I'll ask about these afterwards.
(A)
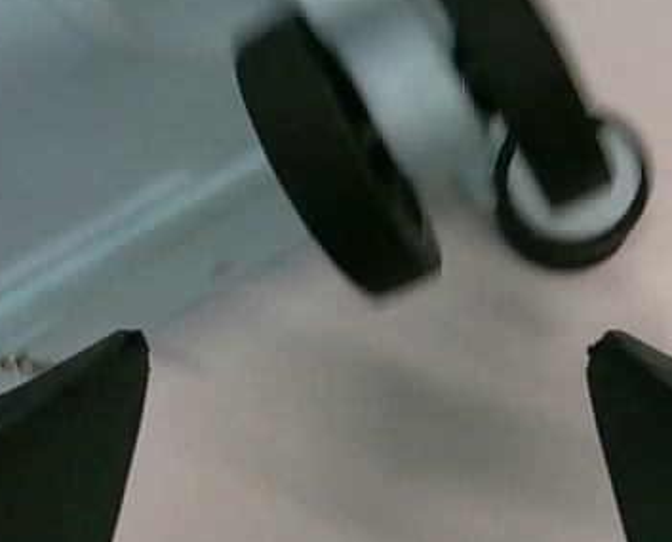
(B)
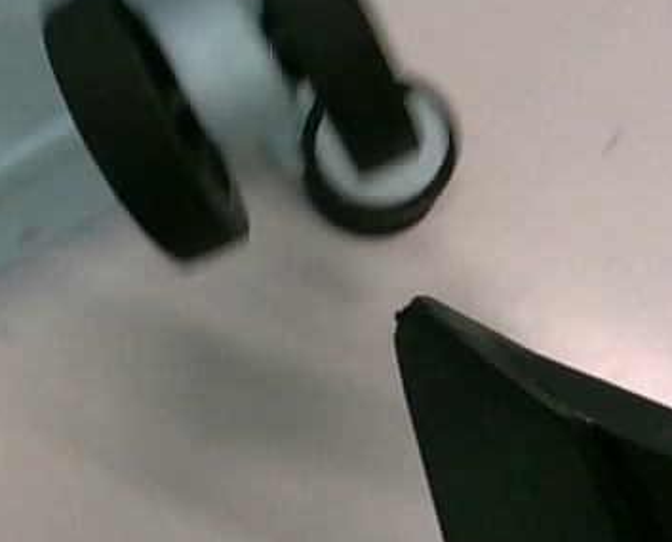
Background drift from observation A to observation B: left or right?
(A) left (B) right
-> (A) left
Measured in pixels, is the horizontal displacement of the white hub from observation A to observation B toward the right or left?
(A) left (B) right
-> (A) left
